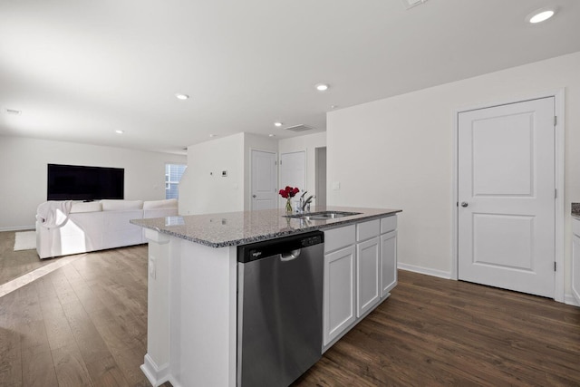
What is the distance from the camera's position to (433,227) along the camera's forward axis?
10.6ft

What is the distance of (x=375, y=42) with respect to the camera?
2311 millimetres

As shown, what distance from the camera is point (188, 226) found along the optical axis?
4.84 feet

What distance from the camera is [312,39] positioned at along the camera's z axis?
7.45ft

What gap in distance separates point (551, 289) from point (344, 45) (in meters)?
3.11

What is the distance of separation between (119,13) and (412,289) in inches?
143

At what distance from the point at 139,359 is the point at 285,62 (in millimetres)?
2795

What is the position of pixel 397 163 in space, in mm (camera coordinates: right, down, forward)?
(1473, -410, 3520)

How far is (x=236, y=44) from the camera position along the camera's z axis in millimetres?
2354

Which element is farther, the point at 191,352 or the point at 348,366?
the point at 348,366

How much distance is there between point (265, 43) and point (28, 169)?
8216 mm

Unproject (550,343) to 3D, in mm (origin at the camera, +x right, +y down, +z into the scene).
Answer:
(1816, 1042, 1789)

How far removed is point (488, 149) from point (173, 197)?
970cm

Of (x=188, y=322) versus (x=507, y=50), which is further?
(x=507, y=50)

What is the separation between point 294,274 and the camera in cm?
135

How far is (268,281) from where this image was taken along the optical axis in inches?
47.9

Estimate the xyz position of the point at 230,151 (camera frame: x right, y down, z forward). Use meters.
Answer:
(-1.43, -1.01, 6.20)

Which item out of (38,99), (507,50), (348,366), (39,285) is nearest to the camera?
(348,366)

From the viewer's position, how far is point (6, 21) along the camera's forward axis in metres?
2.00

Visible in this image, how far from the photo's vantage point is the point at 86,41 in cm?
227

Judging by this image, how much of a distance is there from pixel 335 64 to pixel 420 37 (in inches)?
32.0

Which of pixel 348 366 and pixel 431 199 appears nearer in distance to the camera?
pixel 348 366

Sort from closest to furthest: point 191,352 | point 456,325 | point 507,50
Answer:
point 191,352 < point 456,325 < point 507,50
